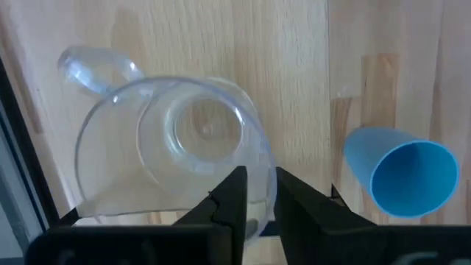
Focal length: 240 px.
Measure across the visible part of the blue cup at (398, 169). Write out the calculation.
True size ≈ 7.6 cm
Edge pixels: (385, 211), (410, 135)
Size in pixels = √((410 − 385)² + (211 − 135)²) = 80 px
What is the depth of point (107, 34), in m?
0.15
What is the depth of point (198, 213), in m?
0.06
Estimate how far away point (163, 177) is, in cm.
17.2
